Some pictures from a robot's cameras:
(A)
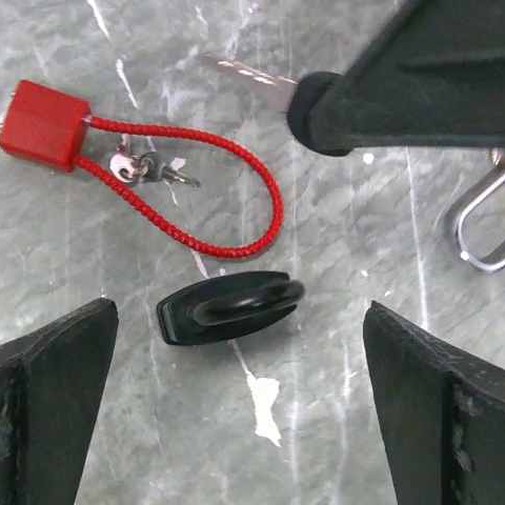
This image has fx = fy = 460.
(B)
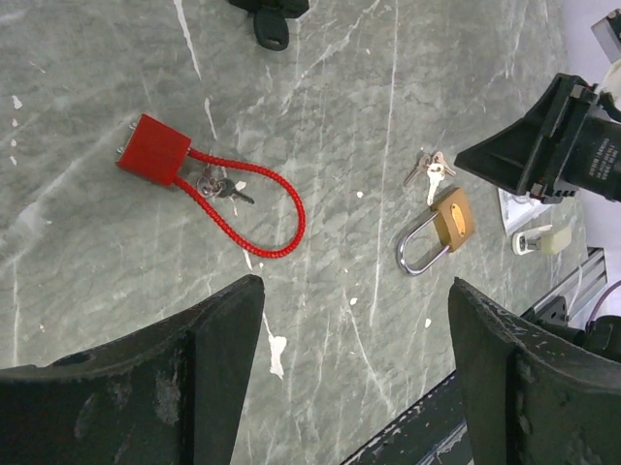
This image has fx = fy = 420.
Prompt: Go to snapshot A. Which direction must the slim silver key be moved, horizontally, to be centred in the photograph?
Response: Right

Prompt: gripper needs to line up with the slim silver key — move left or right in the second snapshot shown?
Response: Right

